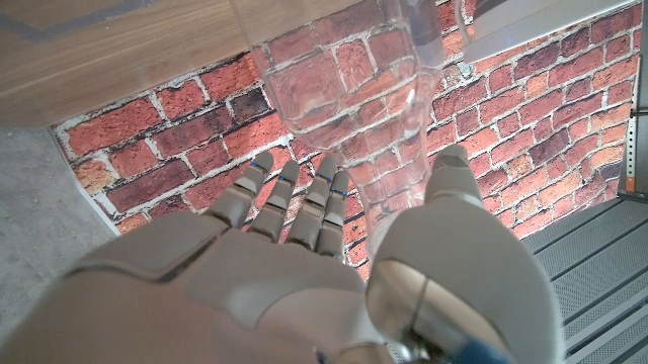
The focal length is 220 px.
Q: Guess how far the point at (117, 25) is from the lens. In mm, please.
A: Approximately 283 mm.
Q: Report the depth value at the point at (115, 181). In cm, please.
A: Approximately 51.2 cm.
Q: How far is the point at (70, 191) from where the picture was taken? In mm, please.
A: Approximately 473 mm.
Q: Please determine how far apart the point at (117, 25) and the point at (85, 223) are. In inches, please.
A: Approximately 16.0 in.
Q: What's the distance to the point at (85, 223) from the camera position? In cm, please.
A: Approximately 47.6 cm.
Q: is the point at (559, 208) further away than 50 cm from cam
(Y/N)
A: Y.
